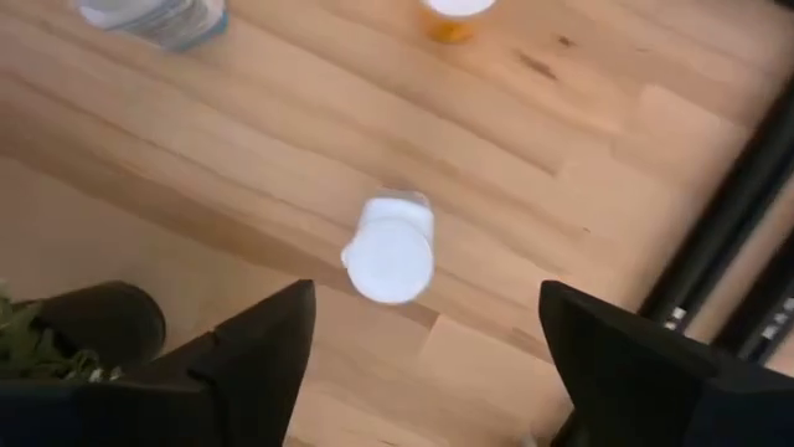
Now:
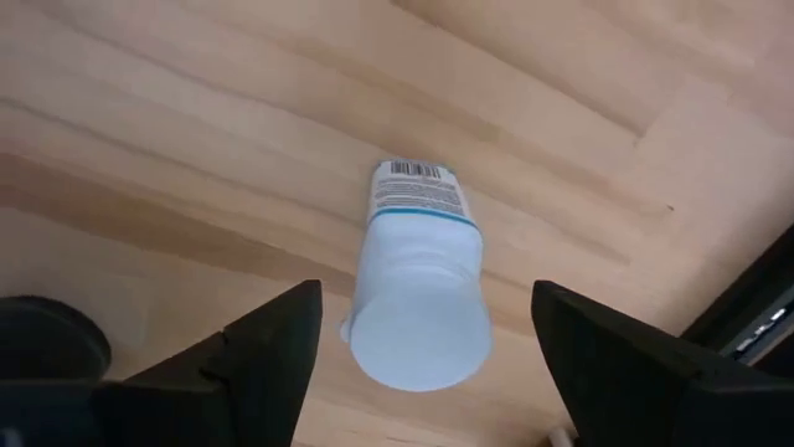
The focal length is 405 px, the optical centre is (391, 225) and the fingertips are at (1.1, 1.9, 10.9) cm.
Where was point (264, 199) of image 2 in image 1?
[296, 212]
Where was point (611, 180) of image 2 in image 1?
[538, 205]
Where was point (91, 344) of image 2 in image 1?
[155, 321]
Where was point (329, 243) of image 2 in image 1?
[337, 247]
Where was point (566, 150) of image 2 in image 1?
[504, 184]
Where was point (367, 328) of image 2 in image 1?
[358, 255]
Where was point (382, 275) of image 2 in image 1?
[367, 225]
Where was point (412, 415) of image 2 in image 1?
[402, 416]
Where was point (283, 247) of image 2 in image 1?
[304, 249]
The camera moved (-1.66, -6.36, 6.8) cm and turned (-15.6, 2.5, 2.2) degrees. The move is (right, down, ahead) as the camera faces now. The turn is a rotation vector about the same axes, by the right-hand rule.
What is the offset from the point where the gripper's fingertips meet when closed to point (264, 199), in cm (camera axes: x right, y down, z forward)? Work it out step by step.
In image 1: (296, 212)
Lens distortion: small
With the camera's turn undone = (296, 212) rotated by (15.6, -2.5, -2.2) degrees = (269, 101)
Parallax in y = 101 - 199 = -98 px
Pixels from centre = 101 - 225 = -124 px
Depth = (focal length * move down - pixels from centre * move ahead) / parallax = (405 * (-6.36) - (-124) * 6.8) / (-98) = (-2575.8 - (-843.2)) / (-98) = -1732.6 / (-98) = 17.7 cm
Right of the camera = (x - centre x) * depth / focal length = (264 - 391) * 17.7 / 405 = -5.6 cm
Down from the camera = (y - centre y) * depth / focal length = (199 - 225) * 17.7 / 405 = -1.1 cm
From the fingertips = (right, down, depth) - fingertips = (-5.6, -1.1, 17.7) - (1.1, 1.9, 10.9) = (-6.7, -3.0, 6.8) cm
Would closing now pinch that exact spot? no
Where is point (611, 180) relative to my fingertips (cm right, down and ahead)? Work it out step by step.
In image 1: (538, 205)
Lens distortion: small
With the camera's turn undone = (538, 205) rotated by (15.6, -2.5, -2.2) degrees = (522, 86)
Parallax in y = 86 - 180 = -94 px
Pixels from centre = 86 - 225 = -139 px
Depth = (focal length * move down - pixels from centre * move ahead) / parallax = (405 * (-6.36) - (-139) * 6.8) / (-94) = (-2575.8 - (-945.2)) / (-94) = -1630.6 / (-94) = 17.3 cm
Right of the camera = (x - centre x) * depth / focal length = (611 - 391) * 17.3 / 405 = 9.4 cm
Down from the camera = (y - centre y) * depth / focal length = (180 - 225) * 17.3 / 405 = -1.9 cm
From the fingertips = (right, down, depth) - fingertips = (9.4, -1.9, 17.3) - (1.1, 1.9, 10.9) = (8.3, -3.8, 6.4) cm
Would closing now pinch that exact spot? no
